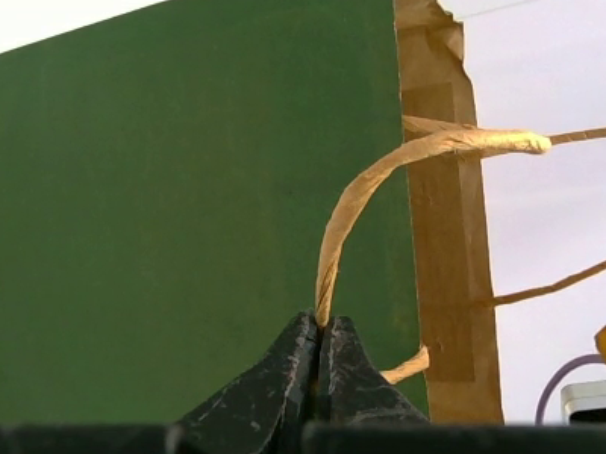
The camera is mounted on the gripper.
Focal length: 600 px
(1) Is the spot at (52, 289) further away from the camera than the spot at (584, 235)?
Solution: no
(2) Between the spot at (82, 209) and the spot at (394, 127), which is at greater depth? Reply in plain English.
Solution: The spot at (82, 209), I'd say.
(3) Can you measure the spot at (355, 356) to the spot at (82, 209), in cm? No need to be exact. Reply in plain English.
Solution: 18 cm
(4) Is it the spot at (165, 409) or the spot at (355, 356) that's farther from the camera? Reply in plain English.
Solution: Farther: the spot at (165, 409)
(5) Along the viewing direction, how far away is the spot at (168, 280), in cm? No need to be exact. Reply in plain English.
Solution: Roughly 23 cm.
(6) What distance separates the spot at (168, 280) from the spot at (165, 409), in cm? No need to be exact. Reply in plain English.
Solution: It's about 5 cm.
